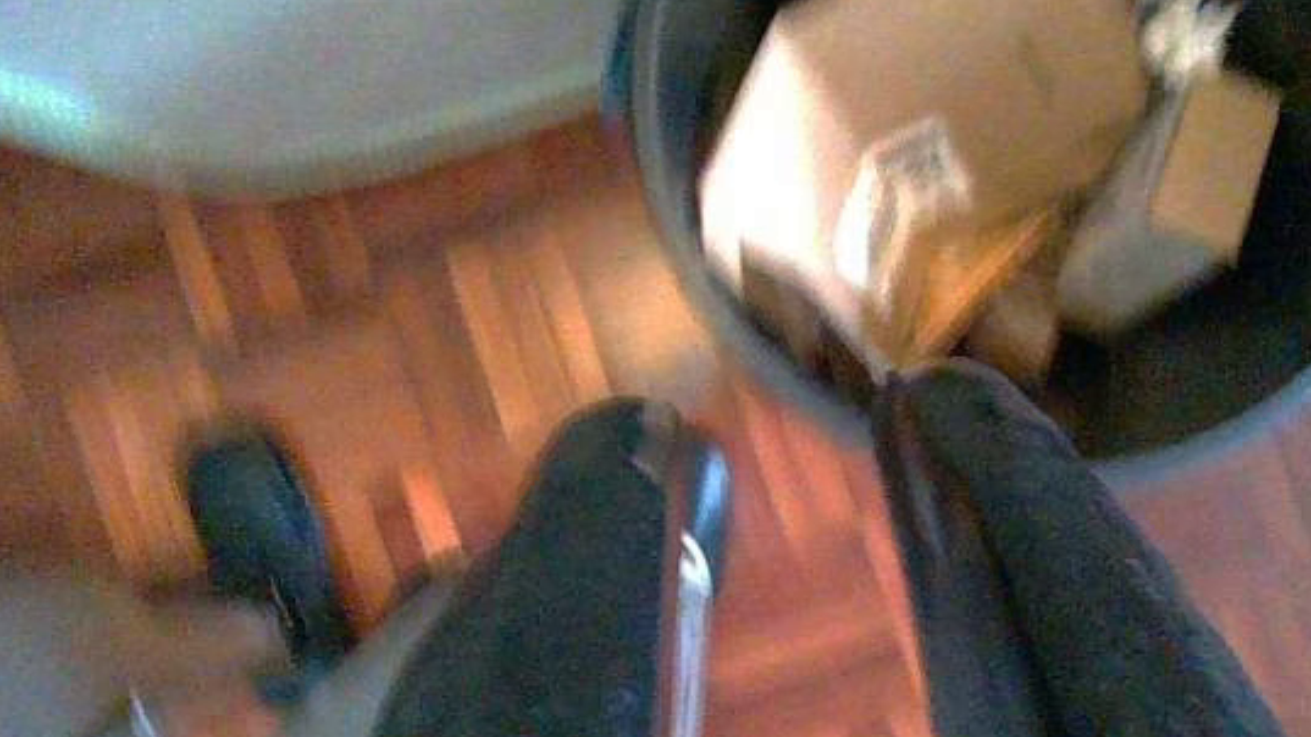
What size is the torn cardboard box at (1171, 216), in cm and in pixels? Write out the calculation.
Real size ≈ 13.9 cm
Opposite edges: (1096, 335), (1258, 82)
Size in the image = √((1258 − 1096)² + (335 − 82)²) = 300 px
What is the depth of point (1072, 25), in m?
0.410
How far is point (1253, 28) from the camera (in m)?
0.416
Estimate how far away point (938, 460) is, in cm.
7.9
